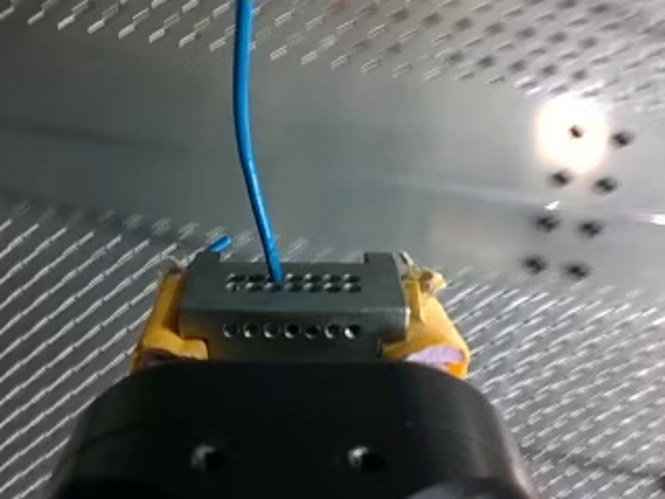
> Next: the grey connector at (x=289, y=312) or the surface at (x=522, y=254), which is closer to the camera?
The grey connector at (x=289, y=312)
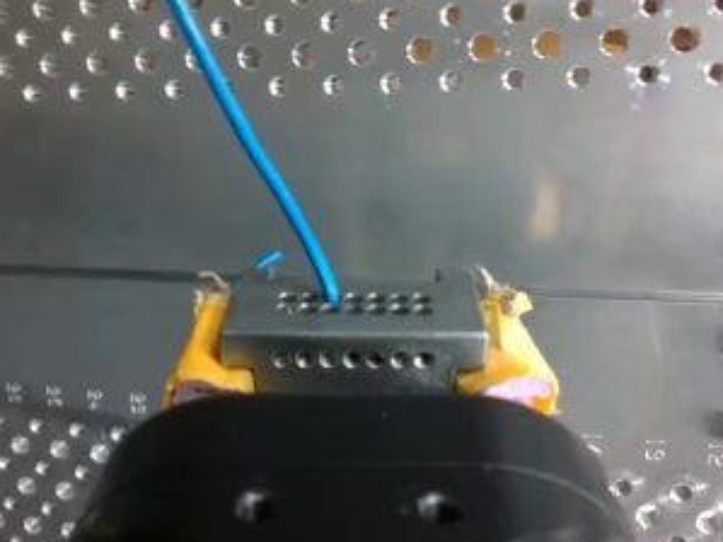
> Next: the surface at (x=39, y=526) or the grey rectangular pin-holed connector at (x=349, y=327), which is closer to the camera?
The grey rectangular pin-holed connector at (x=349, y=327)
